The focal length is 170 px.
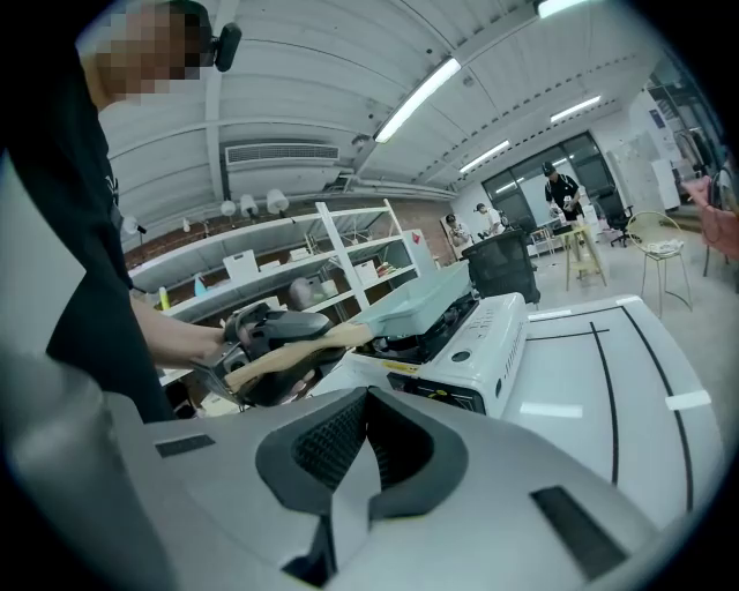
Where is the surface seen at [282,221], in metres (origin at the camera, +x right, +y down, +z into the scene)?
(-0.770, -0.701, 1.380)

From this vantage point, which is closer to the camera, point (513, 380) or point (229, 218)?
point (513, 380)

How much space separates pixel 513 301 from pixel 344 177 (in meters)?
2.605

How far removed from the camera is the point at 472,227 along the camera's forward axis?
173.39 inches

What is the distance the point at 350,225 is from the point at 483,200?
426.7cm

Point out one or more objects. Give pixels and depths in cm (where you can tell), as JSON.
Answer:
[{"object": "pan", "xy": [427, 299]}, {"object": "stove", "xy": [479, 336], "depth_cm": 21.8}]

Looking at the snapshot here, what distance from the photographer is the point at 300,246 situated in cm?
203.8

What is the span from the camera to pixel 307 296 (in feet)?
4.873

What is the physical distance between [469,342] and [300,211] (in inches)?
101.72

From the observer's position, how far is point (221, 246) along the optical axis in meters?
1.177

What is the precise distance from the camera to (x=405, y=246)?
7.386ft

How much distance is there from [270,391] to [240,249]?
179.5cm

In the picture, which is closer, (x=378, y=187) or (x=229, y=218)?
(x=229, y=218)

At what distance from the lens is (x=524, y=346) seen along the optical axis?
0.798 ft

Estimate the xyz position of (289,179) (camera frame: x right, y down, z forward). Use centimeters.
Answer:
(-95.0, -143.3, 172.8)

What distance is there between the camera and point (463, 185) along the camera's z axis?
418.7cm

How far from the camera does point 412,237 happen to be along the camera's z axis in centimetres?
237.0

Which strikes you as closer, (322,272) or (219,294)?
(219,294)
